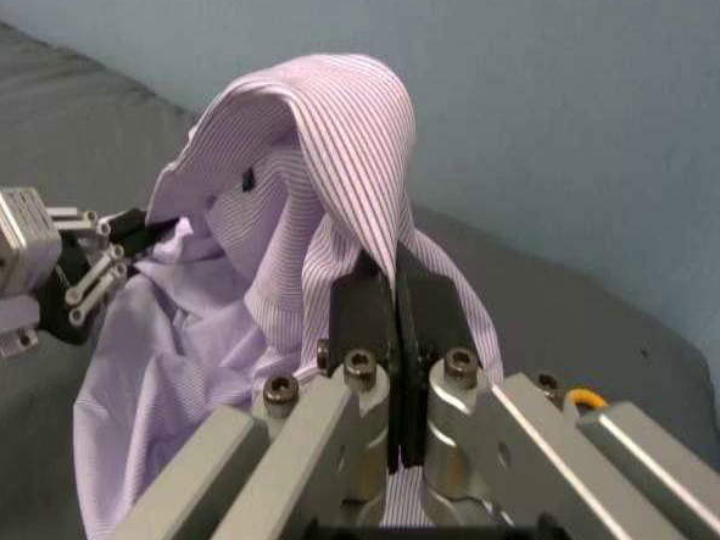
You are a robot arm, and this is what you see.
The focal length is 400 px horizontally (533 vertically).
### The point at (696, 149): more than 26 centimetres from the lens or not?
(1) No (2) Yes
(2) Yes

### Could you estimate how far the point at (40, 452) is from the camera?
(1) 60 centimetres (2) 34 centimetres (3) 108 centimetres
(2) 34 centimetres

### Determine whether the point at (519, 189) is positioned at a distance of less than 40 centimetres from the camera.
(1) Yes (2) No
(2) No

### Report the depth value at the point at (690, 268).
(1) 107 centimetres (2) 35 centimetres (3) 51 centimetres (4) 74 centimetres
(3) 51 centimetres

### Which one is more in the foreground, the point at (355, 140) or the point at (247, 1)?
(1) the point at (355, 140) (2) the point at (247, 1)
(1) the point at (355, 140)

